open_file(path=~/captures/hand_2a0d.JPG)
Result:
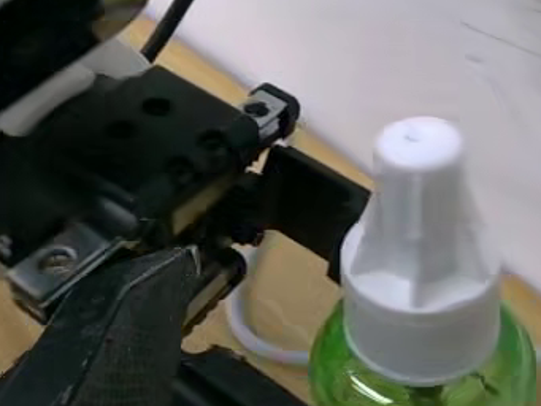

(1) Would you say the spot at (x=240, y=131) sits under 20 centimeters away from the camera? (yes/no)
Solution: yes
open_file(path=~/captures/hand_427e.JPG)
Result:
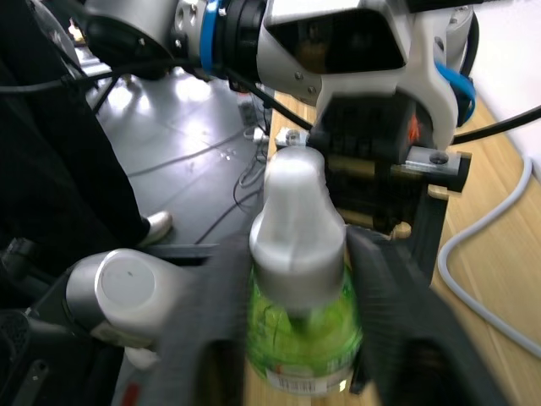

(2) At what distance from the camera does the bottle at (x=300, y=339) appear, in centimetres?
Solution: approximately 9.5 centimeters
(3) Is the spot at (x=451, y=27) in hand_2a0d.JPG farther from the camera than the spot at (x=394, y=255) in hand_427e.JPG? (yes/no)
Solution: yes
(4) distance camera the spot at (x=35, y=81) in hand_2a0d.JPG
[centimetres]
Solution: approximately 10.6 centimeters
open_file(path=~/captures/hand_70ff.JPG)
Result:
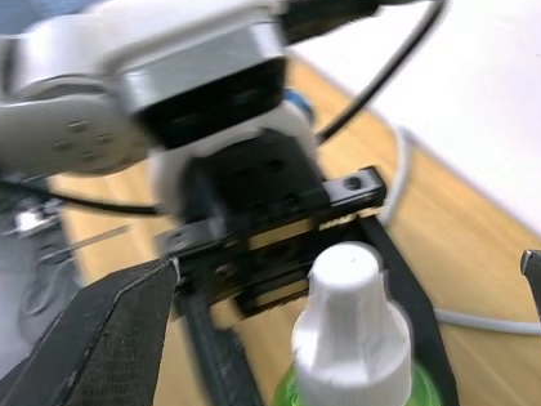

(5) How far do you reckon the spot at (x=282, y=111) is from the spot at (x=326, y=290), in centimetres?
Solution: approximately 8.6 centimeters
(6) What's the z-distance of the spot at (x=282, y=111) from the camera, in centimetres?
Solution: approximately 16.8 centimeters
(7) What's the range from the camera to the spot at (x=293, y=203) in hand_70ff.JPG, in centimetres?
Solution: approximately 15.5 centimeters
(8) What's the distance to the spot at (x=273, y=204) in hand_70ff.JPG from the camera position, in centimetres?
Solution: approximately 15.3 centimeters
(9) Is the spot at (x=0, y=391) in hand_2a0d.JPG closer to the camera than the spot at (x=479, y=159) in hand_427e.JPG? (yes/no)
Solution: yes
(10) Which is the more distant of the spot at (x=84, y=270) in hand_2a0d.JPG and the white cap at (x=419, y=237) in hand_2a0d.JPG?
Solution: the spot at (x=84, y=270) in hand_2a0d.JPG
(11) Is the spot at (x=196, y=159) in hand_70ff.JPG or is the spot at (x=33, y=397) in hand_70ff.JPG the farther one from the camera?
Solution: the spot at (x=196, y=159) in hand_70ff.JPG
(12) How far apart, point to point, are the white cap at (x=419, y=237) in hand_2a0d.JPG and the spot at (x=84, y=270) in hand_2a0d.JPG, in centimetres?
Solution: approximately 6.2 centimeters
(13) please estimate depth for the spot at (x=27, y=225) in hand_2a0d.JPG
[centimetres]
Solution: approximately 13.1 centimeters
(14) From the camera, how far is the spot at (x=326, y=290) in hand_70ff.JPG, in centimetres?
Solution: approximately 9.6 centimeters
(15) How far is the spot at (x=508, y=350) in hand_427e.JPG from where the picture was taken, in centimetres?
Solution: approximately 25.2 centimeters
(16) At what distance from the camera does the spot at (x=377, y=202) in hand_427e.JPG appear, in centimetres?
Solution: approximately 13.8 centimeters
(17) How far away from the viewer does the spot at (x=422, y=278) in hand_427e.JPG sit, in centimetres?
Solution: approximately 7.4 centimeters
